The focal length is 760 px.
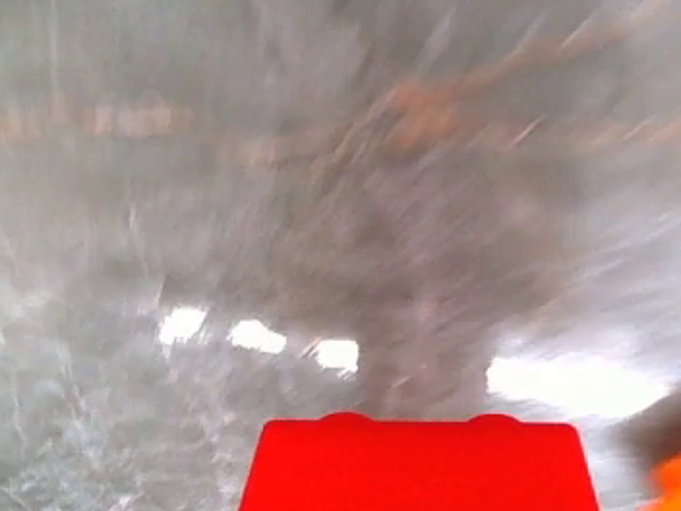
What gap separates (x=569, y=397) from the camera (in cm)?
12.5

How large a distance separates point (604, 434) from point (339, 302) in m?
0.05

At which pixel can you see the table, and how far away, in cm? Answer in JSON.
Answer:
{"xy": [380, 117], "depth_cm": 11.4}

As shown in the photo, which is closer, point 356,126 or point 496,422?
point 496,422

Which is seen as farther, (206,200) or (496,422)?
(206,200)

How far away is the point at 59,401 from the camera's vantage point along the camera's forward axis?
0.14 m

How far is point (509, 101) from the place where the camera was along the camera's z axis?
0.364 feet

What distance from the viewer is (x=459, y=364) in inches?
4.94

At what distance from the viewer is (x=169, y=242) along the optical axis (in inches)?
4.88

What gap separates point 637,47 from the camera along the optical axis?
10.6 cm

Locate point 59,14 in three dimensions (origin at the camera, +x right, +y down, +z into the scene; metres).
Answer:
(-0.040, -0.034, 0.114)

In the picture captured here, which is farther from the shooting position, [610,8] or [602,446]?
[602,446]

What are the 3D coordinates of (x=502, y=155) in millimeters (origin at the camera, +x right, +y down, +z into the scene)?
(24, -15, 114)

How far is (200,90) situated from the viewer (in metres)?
0.12

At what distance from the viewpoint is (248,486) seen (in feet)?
0.23

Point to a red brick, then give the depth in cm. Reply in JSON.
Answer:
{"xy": [418, 504], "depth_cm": 6.6}

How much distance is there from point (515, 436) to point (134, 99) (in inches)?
3.02

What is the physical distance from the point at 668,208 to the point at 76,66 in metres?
0.09

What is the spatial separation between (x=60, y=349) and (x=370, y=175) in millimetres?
61
